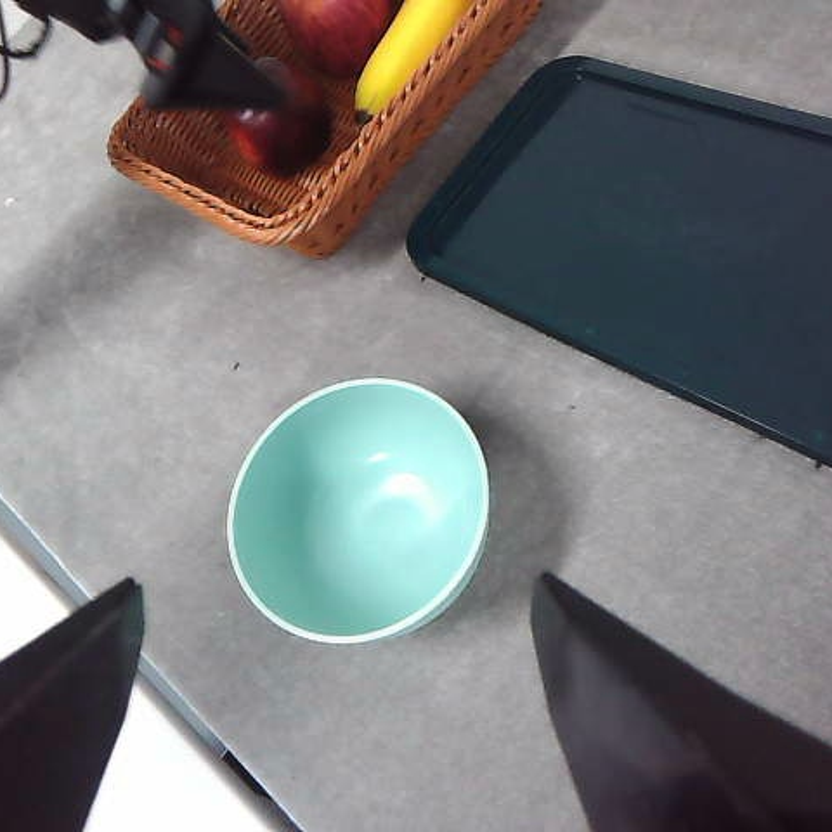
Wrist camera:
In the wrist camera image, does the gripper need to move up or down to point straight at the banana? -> Up.
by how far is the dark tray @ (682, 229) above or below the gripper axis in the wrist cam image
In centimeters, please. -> 1.6cm up.
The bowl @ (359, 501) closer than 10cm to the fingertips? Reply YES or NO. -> NO.
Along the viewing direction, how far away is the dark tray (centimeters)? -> 39.1cm.
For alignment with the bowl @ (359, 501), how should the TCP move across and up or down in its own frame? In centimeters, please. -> 1.1cm to the right, 11.0cm down.
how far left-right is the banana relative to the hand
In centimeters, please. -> 2.8cm to the right.
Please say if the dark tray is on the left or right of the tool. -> Right.
